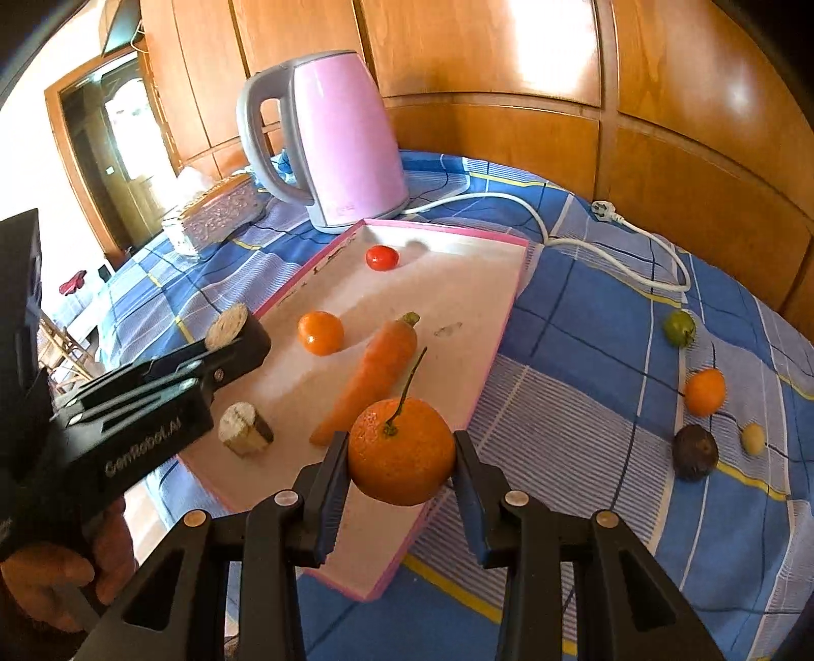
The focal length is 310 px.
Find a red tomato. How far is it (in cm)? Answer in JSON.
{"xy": [380, 258], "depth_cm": 28.9}
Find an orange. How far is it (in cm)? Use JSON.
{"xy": [400, 462], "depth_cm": 9.3}
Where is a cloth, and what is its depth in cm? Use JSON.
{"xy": [580, 409], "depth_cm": 18.3}
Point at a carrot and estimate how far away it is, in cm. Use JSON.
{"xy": [391, 350], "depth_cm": 20.0}
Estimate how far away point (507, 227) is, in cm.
32.8
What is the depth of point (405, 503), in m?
0.096
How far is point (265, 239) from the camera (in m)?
0.427
